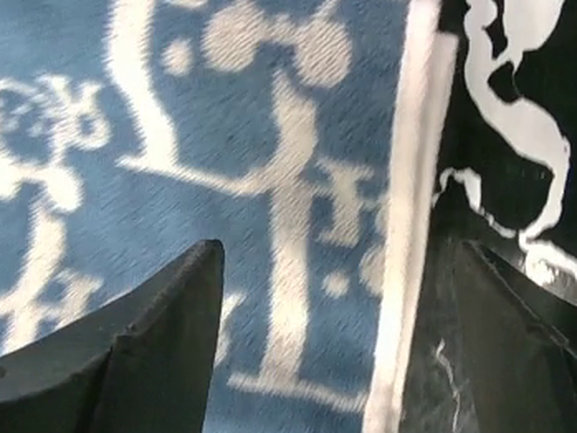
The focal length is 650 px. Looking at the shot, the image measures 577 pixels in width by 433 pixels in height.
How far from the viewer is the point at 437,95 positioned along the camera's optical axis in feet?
0.47

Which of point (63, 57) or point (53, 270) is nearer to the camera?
point (63, 57)

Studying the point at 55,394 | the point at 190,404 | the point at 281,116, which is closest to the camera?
the point at 55,394

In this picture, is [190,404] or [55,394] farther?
[190,404]

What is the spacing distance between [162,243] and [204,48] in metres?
0.06

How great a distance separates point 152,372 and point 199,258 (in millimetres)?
39

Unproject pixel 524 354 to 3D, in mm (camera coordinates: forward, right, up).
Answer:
(94, 35, -20)

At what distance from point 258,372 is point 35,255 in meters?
0.07

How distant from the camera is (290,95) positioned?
14.7 centimetres

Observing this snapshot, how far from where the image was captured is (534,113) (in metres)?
0.15

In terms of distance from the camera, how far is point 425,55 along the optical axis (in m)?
0.13

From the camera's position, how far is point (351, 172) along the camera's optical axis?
0.15 meters

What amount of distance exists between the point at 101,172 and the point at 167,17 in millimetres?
48

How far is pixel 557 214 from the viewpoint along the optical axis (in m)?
0.16

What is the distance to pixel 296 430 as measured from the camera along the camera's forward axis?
0.17 meters

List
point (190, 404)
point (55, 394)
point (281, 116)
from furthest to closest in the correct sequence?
point (281, 116) → point (190, 404) → point (55, 394)

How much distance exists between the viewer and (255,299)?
6.68 inches

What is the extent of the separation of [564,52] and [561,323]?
0.08 meters

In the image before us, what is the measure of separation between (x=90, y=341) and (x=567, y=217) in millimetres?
117

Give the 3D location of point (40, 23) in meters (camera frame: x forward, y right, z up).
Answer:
(0.158, -0.060, 0.047)

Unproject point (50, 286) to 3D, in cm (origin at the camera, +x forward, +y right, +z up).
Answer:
(19.0, -6.6, -1.9)

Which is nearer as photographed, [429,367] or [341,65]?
[341,65]

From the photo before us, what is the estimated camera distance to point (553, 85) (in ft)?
0.48
